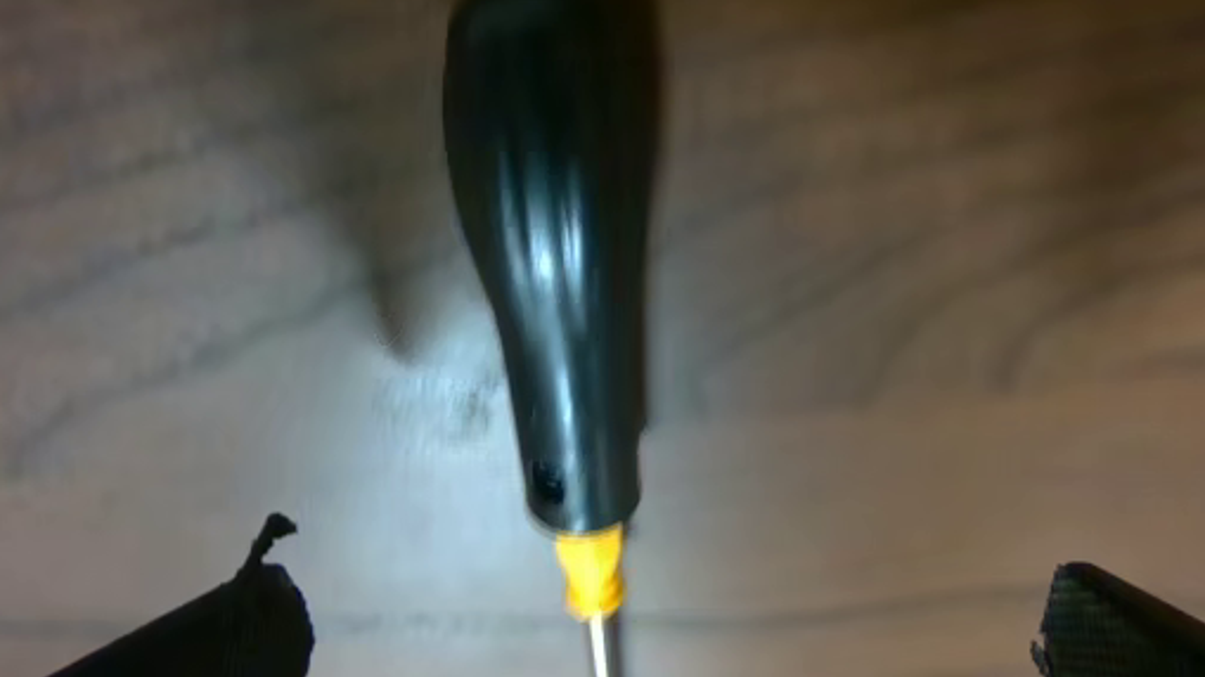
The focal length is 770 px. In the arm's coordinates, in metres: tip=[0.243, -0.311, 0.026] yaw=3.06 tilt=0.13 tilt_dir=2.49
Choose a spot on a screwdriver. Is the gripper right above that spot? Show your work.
Screwdriver: pixel (550, 197)
Spot straight below the gripper: (648, 494)
Offset right in the image ≈ -0.011 m
Offset up in the image ≈ 0.049 m
Image right, in the arm's axes = (cos(yaw), sin(yaw)) = (cos(3.06), sin(3.06)) = (-0.997, 0.082)
Image up, in the arm's axes = (-sin(yaw), cos(yaw)) = (-0.082, -0.997)
Move = offset right · image right + offset up · image up = -0.011 · (-0.997, 0.082) + 0.049 · (-0.082, -0.997) = (0.007, -0.050) m
Goal = tip + move = (0.243, -0.311) + (0.007, -0.050) = (0.250, -0.361) m
Distance to move = √(0.007² + (-0.050)²) = 0.050 m
Lined up (within 0.02 m)? 0.050 ≥ 0.02, so no
